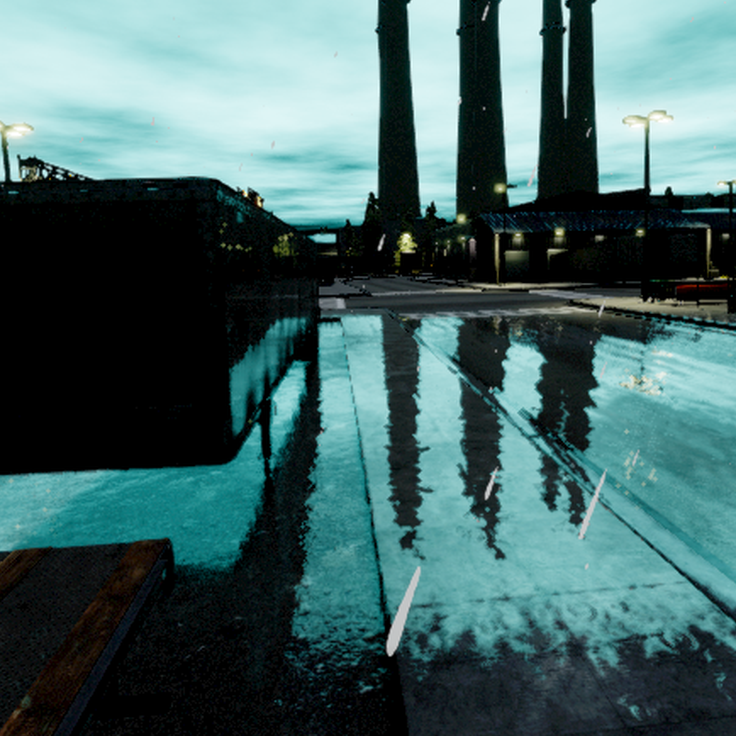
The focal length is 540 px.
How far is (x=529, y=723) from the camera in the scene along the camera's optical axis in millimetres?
3377

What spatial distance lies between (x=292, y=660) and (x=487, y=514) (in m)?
2.41

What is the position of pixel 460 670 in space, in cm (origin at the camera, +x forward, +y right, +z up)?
(381, 62, -199)

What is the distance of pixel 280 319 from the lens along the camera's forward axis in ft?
32.0

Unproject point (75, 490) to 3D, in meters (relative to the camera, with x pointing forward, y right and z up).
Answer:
(8.28, -4.26, -1.75)

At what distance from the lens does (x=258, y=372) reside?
24.4 ft

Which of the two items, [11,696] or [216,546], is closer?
[11,696]

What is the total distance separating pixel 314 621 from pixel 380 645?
0.68m

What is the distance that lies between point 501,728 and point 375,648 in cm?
158

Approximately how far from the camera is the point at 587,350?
17.1m

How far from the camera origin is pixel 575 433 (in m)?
9.23

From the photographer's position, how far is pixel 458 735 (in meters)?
3.33

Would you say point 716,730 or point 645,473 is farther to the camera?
point 645,473

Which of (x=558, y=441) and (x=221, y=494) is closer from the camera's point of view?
(x=221, y=494)

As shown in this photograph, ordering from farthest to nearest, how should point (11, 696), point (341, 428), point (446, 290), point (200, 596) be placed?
point (446, 290) → point (341, 428) → point (200, 596) → point (11, 696)

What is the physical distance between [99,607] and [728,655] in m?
3.93

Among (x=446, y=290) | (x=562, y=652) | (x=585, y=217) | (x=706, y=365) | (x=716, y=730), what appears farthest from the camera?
(x=585, y=217)

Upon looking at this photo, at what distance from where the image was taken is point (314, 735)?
3.97 m

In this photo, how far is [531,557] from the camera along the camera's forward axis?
16.7ft

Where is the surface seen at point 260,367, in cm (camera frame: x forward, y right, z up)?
(757, -148, 4)

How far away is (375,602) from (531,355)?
41.1ft

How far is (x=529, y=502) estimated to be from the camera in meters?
6.17

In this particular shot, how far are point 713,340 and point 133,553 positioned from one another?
65.5ft
